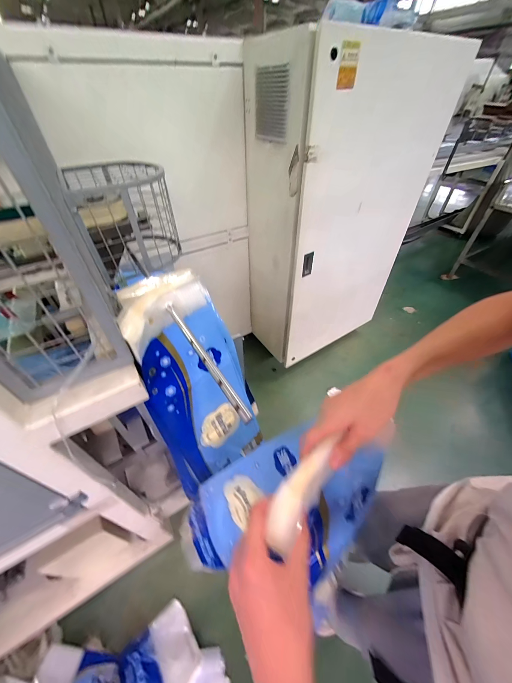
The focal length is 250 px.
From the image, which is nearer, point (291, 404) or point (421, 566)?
point (421, 566)

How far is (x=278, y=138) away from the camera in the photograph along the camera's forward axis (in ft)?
3.084

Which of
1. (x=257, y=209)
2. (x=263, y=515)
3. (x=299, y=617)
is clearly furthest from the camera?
(x=257, y=209)

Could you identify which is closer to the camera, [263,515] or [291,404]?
[263,515]

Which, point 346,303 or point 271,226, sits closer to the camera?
point 271,226

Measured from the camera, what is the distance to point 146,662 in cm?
84.9

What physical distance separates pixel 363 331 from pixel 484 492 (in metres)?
1.585

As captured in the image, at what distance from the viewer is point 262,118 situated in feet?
3.181

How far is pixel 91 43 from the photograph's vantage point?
0.907 m

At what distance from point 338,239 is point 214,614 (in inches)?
74.42

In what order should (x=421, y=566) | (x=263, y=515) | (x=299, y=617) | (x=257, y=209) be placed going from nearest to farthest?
(x=299, y=617) → (x=263, y=515) → (x=421, y=566) → (x=257, y=209)

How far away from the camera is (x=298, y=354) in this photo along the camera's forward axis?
1644mm

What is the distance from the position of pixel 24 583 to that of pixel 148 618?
1.615ft

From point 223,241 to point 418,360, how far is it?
1231 millimetres

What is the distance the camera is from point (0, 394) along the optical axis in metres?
0.359

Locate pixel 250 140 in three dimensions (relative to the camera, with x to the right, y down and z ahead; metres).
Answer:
(-0.024, -0.827, 1.046)

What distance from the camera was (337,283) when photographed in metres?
1.671

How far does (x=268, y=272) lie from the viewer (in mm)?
1579

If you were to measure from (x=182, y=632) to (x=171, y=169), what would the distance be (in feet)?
5.933

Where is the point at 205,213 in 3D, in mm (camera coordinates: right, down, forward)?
(-258, -648, 1290)

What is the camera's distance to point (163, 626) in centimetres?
91.4

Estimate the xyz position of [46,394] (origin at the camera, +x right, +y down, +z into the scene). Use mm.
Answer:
(-342, 87, 414)

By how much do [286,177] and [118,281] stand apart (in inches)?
29.62
